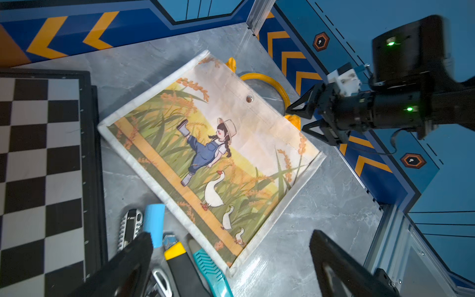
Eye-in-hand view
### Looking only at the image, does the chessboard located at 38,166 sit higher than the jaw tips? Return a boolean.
true

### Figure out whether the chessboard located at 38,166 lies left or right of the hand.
left

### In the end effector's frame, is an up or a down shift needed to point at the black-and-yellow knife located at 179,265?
down

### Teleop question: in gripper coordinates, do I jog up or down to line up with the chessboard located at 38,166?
down

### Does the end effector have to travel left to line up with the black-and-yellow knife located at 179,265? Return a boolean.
true

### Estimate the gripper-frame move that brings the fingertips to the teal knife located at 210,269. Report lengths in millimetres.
37 left, then 204 down, then 94 forward

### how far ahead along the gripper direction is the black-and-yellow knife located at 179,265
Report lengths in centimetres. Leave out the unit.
8.8

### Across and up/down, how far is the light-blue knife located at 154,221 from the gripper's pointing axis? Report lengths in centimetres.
12.1 left, then 12.5 down

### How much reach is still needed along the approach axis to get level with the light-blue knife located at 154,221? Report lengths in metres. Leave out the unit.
0.117

